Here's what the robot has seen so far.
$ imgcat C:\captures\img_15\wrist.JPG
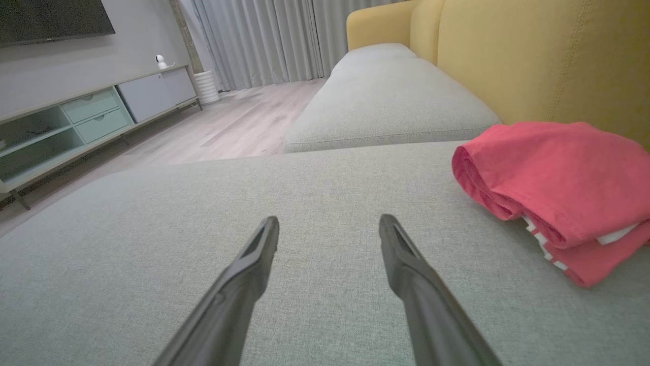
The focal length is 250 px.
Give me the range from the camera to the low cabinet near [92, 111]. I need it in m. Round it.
1.8 meters
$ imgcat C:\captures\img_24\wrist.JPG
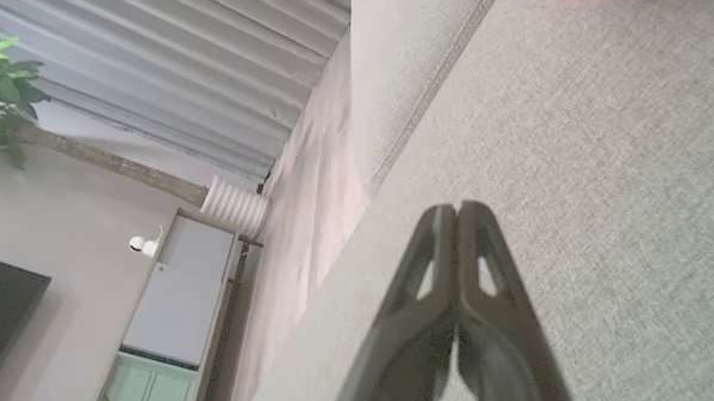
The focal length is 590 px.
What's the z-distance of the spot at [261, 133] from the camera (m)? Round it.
4.3 meters
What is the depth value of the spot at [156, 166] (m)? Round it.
4.1 meters
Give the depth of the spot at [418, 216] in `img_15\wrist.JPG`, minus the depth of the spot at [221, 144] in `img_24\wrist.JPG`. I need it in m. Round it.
-4.1 meters
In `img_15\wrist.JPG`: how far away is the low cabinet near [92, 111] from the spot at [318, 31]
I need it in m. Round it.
2.7 meters
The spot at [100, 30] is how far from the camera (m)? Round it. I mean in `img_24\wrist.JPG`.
3.9 meters
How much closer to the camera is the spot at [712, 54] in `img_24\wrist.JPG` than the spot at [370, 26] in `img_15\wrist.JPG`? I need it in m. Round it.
2.2 meters
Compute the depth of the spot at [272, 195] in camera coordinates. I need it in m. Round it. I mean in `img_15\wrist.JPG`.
0.3 meters
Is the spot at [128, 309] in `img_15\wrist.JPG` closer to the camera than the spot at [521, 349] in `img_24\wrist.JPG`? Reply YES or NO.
NO
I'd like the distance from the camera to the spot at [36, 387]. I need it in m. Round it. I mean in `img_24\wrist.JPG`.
2.6 meters
